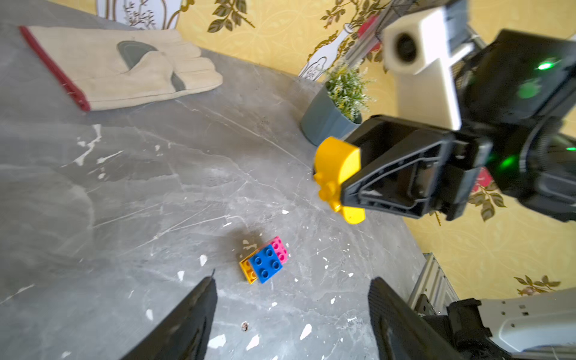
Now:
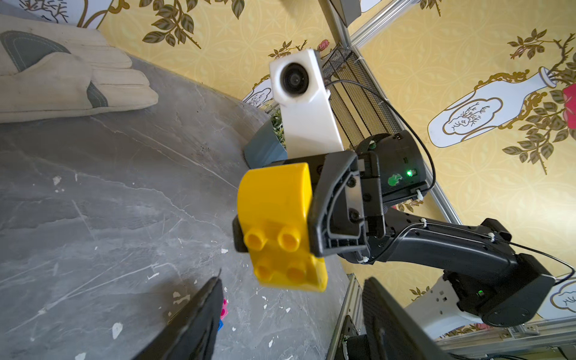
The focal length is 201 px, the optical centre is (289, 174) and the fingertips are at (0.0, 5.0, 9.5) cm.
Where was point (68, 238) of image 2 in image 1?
[167, 189]
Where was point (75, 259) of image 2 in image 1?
[173, 204]
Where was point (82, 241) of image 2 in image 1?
[176, 192]
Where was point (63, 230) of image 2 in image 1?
[164, 183]
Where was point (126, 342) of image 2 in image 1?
[210, 270]
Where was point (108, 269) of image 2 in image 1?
[194, 214]
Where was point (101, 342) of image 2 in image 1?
[193, 266]
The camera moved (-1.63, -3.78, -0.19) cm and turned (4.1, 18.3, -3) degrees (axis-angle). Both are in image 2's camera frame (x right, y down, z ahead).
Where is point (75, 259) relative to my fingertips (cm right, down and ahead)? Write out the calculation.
Match in image 1: (173, 204)
Lens distortion: small, but non-square pixels can throw off triangulation
Depth ≈ 21.2 cm
Right of the camera ≈ -22.6 cm
Down from the camera ≈ 8.5 cm
Offset = (right, down, depth) - fingertips = (-22.6, 8.5, 21.2) - (0.0, 5.0, 9.5) = (-22.6, 3.5, 11.7) cm
Between the fingers? no
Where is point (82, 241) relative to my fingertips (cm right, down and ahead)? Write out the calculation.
Match in image 1: (176, 192)
Lens distortion: small, but non-square pixels can throw off triangulation
Depth ≈ 22.3 cm
Right of the camera ≈ -23.0 cm
Down from the camera ≈ 7.0 cm
Offset = (right, down, depth) - fingertips = (-23.0, 7.0, 22.3) - (0.0, 5.0, 9.5) = (-23.0, 2.0, 12.8) cm
Between the fingers? no
